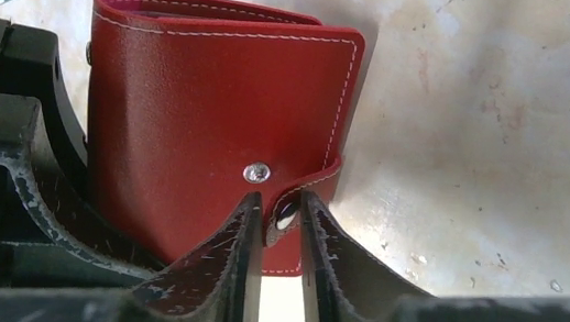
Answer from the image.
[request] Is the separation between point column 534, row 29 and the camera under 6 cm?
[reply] no
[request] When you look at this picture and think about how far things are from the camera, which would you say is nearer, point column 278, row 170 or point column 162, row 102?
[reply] point column 162, row 102
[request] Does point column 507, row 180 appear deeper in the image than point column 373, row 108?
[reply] no
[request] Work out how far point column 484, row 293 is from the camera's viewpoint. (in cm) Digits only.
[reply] 13.5
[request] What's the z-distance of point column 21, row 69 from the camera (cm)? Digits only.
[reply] 12.9
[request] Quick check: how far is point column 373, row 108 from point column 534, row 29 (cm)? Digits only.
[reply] 5.2
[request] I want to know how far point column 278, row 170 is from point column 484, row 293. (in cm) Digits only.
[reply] 7.0
